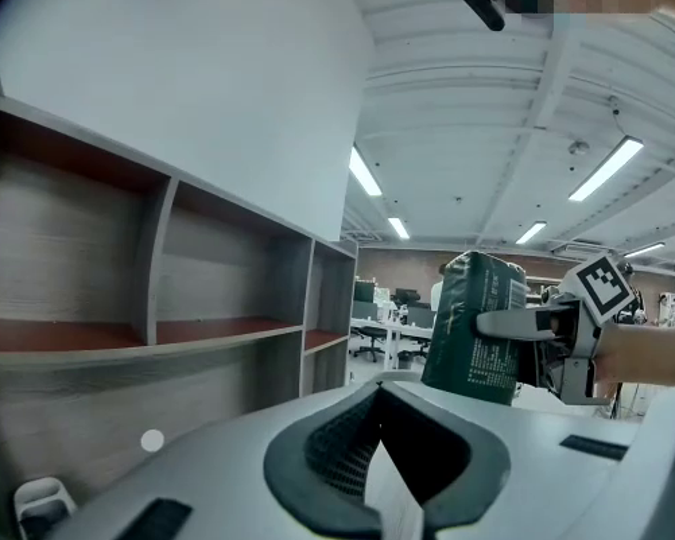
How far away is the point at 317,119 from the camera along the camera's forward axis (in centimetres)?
67.1

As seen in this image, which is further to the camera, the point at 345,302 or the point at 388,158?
the point at 388,158

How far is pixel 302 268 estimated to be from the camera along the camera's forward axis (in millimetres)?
489

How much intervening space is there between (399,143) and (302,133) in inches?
80.94

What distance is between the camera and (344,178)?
2.896 ft

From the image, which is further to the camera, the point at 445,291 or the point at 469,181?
the point at 469,181

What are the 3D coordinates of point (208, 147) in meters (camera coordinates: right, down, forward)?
(-0.274, -0.254, 0.369)

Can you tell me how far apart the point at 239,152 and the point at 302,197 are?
25.1cm

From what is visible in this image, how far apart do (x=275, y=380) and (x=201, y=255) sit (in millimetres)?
346

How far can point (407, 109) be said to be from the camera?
1645 millimetres

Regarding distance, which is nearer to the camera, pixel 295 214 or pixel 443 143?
pixel 295 214

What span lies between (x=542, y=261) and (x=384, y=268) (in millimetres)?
4074

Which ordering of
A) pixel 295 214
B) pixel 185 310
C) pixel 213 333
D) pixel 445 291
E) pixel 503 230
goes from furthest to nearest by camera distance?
pixel 503 230 > pixel 295 214 > pixel 185 310 > pixel 213 333 > pixel 445 291

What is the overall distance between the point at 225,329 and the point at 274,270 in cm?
21.4

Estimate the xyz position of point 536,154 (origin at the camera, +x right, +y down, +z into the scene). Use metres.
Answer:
(2.217, -1.434, 1.515)

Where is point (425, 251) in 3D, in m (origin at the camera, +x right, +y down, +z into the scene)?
(2.073, -0.478, 4.553)

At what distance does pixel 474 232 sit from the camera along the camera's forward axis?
3.954 meters

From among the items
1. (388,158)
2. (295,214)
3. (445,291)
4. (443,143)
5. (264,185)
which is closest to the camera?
(445,291)

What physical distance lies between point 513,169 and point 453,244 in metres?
2.617

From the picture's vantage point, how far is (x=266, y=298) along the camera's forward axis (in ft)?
1.754

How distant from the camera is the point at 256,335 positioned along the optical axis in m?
0.362

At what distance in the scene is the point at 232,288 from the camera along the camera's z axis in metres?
0.452

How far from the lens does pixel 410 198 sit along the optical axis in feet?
11.144
